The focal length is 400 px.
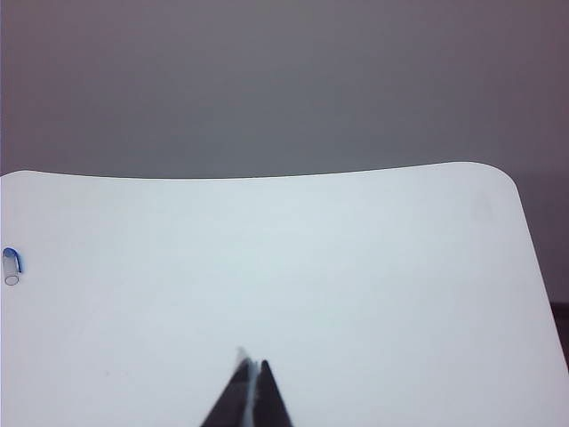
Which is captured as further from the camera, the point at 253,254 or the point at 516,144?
the point at 516,144

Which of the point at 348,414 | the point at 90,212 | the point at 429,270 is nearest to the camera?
the point at 348,414

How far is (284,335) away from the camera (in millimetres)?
329

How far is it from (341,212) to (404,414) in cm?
21.6

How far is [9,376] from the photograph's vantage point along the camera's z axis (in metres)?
0.341

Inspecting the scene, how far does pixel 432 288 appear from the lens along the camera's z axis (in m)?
0.341

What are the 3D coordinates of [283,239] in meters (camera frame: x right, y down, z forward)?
(-0.007, 0.029, 0.419)

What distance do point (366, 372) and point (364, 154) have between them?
37.8 centimetres

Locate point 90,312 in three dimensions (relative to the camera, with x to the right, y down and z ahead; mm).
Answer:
(-189, 95, 385)

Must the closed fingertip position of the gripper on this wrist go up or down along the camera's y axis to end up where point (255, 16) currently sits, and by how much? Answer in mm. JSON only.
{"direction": "up", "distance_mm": 277}

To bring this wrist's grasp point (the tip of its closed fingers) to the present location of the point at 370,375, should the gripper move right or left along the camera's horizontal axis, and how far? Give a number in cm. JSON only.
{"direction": "right", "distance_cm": 6.7}

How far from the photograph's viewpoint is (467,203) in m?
0.411

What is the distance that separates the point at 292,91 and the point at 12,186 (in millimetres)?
442

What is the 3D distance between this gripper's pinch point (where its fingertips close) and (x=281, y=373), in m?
0.225

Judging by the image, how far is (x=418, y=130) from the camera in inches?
22.78

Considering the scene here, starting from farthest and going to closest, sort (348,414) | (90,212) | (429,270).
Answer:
(90,212) > (429,270) > (348,414)

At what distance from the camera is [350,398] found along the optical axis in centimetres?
28.2

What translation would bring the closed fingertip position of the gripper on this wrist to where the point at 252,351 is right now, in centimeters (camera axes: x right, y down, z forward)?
(-2.1, 7.4, 22.7)

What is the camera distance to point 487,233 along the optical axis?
37.6 centimetres

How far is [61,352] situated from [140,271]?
9.9 centimetres

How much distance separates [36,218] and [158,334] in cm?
29.6

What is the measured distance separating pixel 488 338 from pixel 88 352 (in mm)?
323

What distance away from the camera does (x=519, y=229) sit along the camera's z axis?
14.69 inches

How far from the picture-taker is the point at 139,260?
432mm

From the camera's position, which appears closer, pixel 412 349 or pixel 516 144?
pixel 412 349

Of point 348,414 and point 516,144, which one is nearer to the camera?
point 348,414

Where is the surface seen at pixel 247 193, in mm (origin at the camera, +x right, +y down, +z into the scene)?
(-52, -23, 495)
